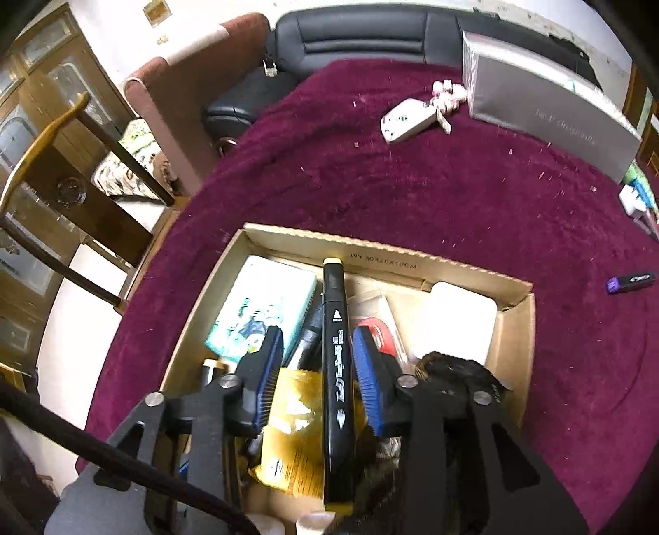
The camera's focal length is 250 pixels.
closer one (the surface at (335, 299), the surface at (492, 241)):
The surface at (335, 299)
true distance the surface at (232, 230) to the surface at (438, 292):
17.0 cm
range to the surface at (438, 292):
13.2 cm
